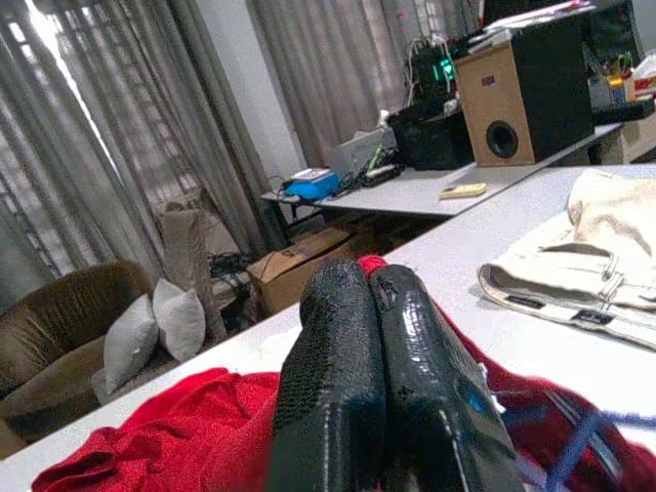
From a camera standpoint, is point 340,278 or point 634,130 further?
point 634,130

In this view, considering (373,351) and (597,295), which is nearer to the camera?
(373,351)

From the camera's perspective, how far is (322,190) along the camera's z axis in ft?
5.26

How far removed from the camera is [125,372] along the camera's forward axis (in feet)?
4.20

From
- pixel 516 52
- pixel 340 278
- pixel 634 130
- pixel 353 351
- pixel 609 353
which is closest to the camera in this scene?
pixel 353 351

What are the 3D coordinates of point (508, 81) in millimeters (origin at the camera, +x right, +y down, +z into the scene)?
(461, -423, 1070)

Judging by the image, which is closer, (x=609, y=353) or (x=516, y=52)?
(x=609, y=353)

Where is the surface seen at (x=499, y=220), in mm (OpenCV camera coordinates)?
(349, -49, 858)

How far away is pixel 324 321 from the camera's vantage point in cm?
7.0

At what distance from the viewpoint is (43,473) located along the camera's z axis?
0.37m

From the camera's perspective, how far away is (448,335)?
7.1 cm

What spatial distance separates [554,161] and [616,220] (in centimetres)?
54.3

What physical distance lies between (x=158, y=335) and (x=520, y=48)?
52.74 inches

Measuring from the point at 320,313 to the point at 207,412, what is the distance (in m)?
0.46

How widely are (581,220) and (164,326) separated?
3.934 feet

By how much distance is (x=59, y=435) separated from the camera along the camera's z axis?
2.134 ft

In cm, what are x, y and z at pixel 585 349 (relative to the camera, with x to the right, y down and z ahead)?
(28.1, 11.5, 45.5)

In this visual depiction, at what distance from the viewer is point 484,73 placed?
1.13 m

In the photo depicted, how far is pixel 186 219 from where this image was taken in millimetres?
1389

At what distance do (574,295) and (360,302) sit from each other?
54.8 cm

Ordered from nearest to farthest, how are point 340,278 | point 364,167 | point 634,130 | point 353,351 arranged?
point 353,351 < point 340,278 < point 634,130 < point 364,167

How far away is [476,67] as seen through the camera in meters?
1.14

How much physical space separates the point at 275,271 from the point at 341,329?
1460mm
